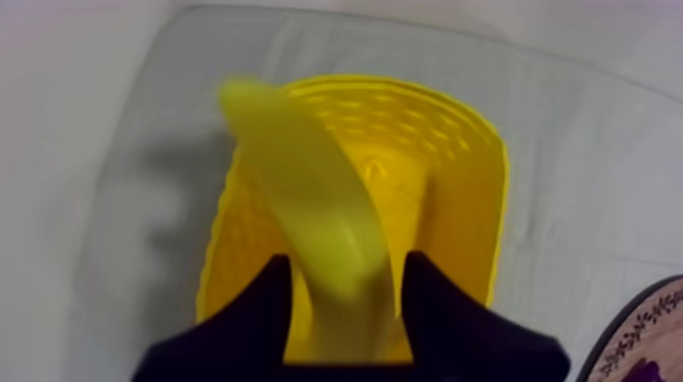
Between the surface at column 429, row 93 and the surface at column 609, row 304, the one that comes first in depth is the surface at column 429, row 93.
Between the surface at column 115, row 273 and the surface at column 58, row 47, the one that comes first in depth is the surface at column 115, row 273.
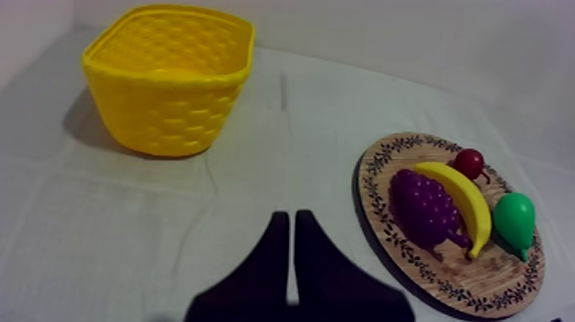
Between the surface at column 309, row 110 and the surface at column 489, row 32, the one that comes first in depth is the surface at column 309, row 110.
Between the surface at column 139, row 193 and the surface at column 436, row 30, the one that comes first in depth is the surface at column 139, row 193.
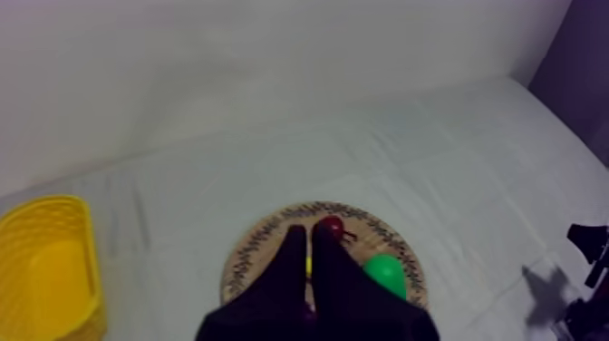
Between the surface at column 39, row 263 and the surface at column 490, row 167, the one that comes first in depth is the surface at column 39, row 263.
